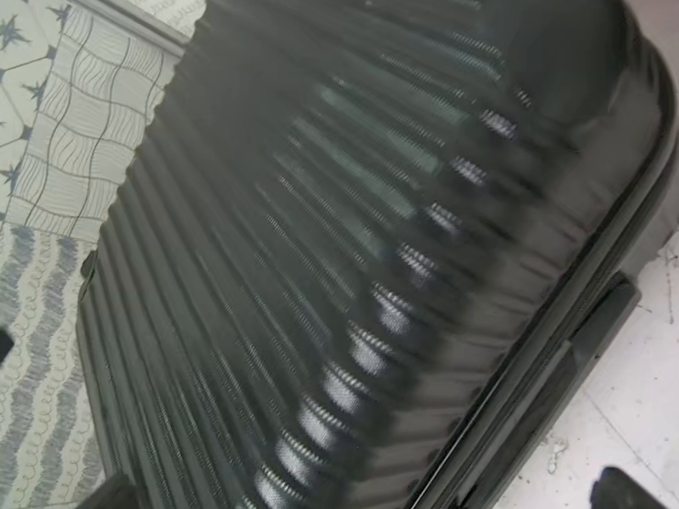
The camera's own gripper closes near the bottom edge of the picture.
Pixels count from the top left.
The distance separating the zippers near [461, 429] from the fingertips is 15.1 centimetres.
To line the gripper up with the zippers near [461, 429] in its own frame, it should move 5.0 centimetres to the right and 9.7 centimetres down.
